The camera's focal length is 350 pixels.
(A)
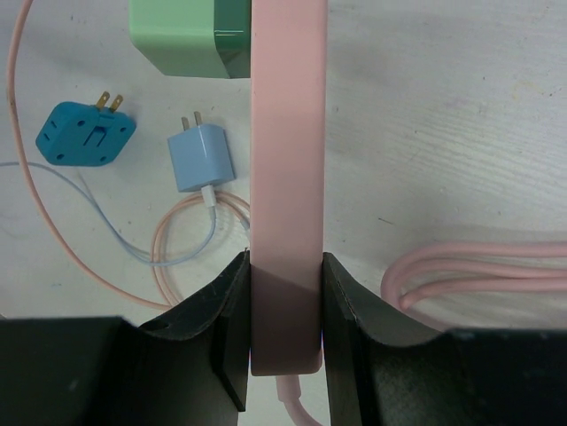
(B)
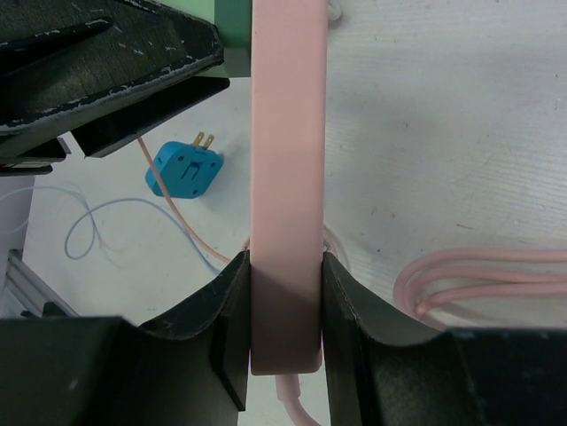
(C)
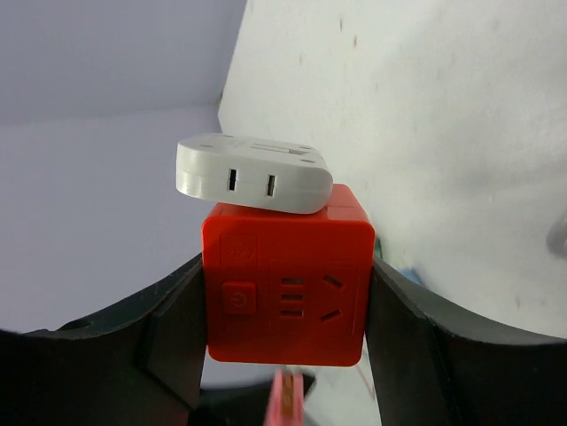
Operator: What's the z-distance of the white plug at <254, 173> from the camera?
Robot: 10.9 centimetres.
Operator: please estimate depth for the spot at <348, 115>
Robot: 32.9 centimetres.
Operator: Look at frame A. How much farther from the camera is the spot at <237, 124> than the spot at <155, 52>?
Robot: 13.8 centimetres.
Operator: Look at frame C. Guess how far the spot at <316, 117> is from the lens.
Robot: 38.9 centimetres.
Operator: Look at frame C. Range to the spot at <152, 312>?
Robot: 8.4 centimetres.
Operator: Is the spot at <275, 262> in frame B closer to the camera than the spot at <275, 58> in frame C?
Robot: Yes.
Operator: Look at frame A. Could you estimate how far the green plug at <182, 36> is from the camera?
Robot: 12.3 centimetres.
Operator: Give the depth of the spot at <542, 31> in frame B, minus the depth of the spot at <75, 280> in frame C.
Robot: -51.5 centimetres.
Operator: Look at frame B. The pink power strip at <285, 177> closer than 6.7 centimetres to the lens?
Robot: No.
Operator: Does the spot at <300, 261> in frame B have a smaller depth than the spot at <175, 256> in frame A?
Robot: Yes.
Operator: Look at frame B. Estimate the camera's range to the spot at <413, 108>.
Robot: 25.0 centimetres.
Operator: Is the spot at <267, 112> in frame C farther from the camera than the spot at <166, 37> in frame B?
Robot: Yes.
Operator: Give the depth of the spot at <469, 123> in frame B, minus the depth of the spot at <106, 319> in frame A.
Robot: 19.4 centimetres.
